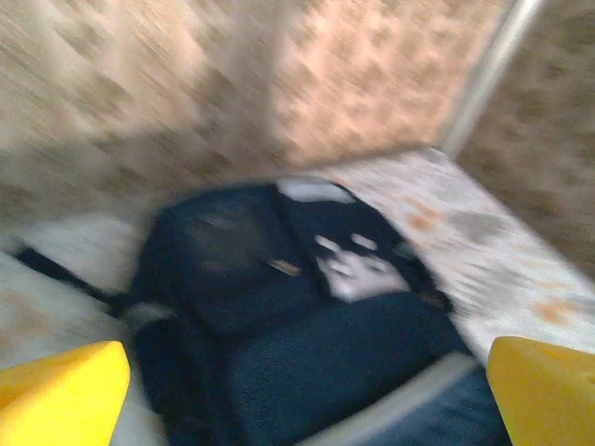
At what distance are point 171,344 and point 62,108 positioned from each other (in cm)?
32.6

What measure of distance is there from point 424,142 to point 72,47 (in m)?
0.721

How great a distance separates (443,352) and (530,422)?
31.0 centimetres

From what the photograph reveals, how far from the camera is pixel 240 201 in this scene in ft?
1.434

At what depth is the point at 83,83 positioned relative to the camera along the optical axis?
429 mm

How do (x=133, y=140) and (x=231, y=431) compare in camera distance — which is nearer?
(x=231, y=431)

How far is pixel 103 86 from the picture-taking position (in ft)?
1.451

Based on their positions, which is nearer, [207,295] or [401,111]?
[207,295]

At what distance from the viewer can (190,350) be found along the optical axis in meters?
0.310

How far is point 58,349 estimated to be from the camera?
1.273 ft

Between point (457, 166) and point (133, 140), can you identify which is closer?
point (133, 140)

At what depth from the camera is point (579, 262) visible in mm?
675

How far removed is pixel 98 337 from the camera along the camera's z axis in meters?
0.404

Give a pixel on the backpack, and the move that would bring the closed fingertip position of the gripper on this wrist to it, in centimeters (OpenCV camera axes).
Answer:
(297, 316), offset (-0.4, 5.3, 24.9)

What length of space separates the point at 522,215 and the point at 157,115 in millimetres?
723

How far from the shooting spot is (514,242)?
0.653 m

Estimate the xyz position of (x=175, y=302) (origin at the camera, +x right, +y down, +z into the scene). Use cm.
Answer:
(-11.9, 7.5, 34.2)

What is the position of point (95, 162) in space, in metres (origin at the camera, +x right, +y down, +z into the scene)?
(-0.289, -0.086, 0.505)
